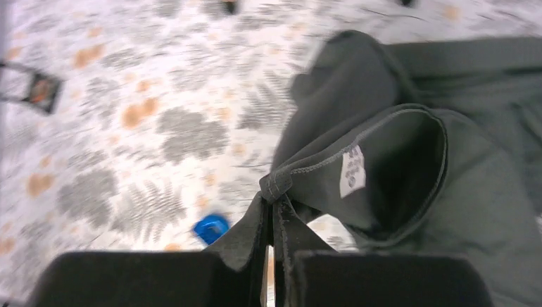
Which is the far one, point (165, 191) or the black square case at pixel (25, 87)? the black square case at pixel (25, 87)
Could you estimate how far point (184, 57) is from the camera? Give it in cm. about 47.3 centimetres
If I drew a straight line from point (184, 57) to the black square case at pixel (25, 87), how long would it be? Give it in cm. about 41.0 centimetres
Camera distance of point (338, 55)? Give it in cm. about 35.5 centimetres
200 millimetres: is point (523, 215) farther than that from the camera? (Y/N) Y
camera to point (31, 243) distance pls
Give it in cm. about 58.3 centimetres
